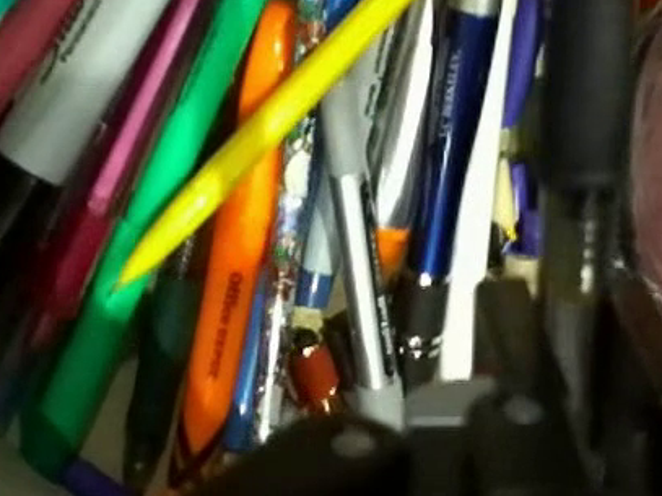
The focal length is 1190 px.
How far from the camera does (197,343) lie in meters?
0.277

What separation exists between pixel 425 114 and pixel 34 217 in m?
0.093

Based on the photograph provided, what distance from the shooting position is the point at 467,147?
283 millimetres

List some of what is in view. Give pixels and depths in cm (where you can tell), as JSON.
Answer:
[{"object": "black pen", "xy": [592, 17]}, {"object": "yellow pencil", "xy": [344, 51], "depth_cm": 26.0}]

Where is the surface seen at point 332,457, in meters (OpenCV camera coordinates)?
(0.000, 0.021, 0.118)

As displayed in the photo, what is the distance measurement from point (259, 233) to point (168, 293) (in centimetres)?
2.5

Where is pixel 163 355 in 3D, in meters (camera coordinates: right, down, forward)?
(-0.039, 0.025, 0.278)

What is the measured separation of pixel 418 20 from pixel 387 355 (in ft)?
0.265

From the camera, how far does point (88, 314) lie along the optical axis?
0.869 feet

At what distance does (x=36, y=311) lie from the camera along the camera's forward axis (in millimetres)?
255

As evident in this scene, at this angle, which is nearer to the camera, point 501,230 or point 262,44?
point 262,44

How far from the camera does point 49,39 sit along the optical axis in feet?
0.795

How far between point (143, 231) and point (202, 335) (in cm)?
3.0

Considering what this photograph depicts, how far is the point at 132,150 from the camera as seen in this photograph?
0.831 ft

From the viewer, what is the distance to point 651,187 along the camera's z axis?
0.274 m

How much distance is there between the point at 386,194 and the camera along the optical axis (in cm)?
28.3
